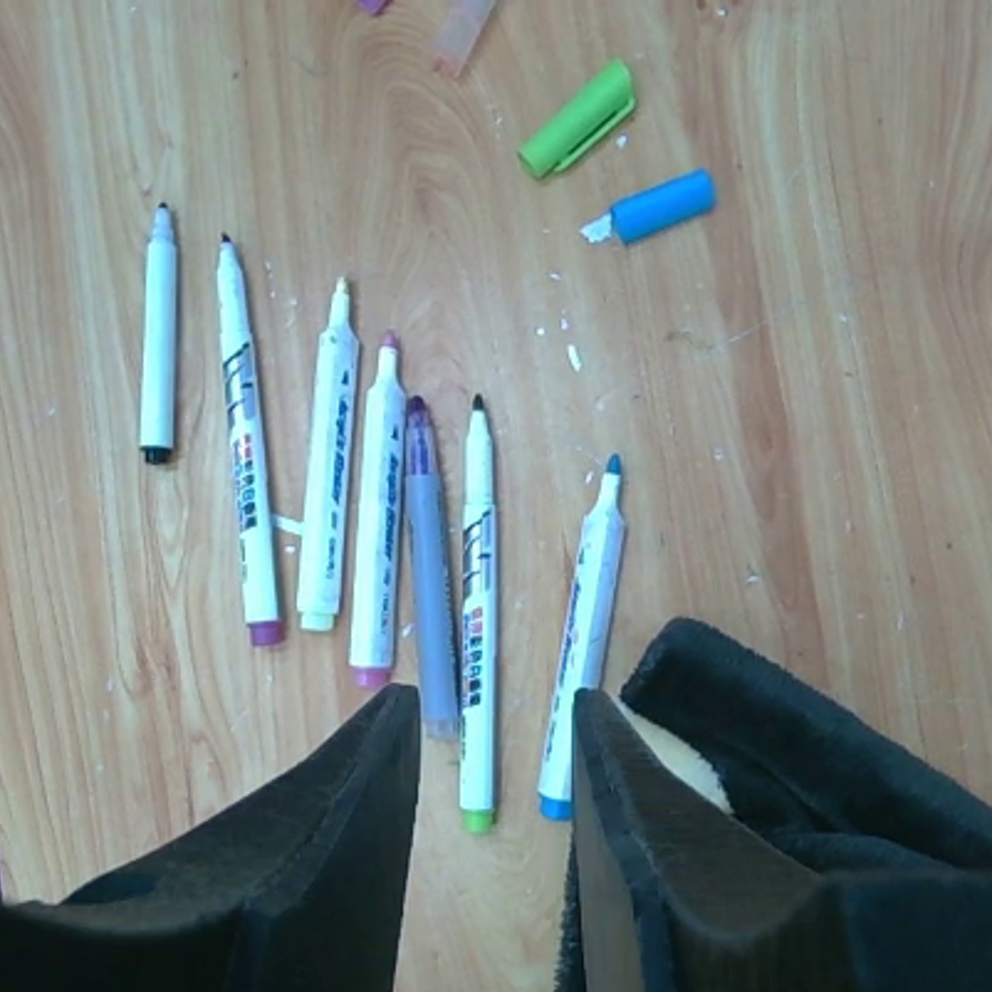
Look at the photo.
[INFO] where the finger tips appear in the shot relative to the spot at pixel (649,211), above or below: below
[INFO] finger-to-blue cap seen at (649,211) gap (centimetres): 20.3
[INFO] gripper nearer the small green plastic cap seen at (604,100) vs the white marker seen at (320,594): white marker
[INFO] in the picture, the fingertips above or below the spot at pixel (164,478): below
